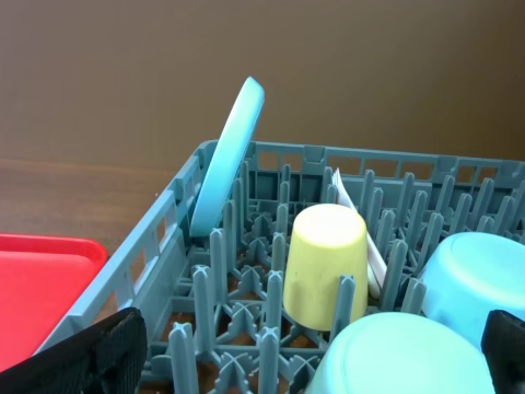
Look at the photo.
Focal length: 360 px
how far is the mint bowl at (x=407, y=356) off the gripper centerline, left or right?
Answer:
5.1 centimetres right.
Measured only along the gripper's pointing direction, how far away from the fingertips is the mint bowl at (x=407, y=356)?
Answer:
6.9 centimetres.
